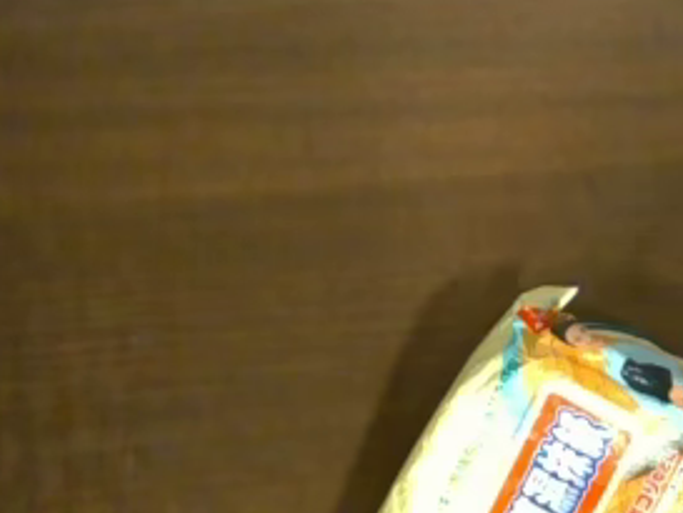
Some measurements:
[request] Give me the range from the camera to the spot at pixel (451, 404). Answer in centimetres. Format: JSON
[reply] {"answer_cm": 37.9}
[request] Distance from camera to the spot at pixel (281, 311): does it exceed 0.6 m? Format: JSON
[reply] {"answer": false}
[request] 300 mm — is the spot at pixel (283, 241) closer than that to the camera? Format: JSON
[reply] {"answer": false}
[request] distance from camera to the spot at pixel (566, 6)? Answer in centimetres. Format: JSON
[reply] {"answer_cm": 47.6}
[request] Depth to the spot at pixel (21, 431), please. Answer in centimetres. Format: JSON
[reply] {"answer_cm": 43.1}
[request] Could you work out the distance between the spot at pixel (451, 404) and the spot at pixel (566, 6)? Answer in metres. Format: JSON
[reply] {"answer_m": 0.252}
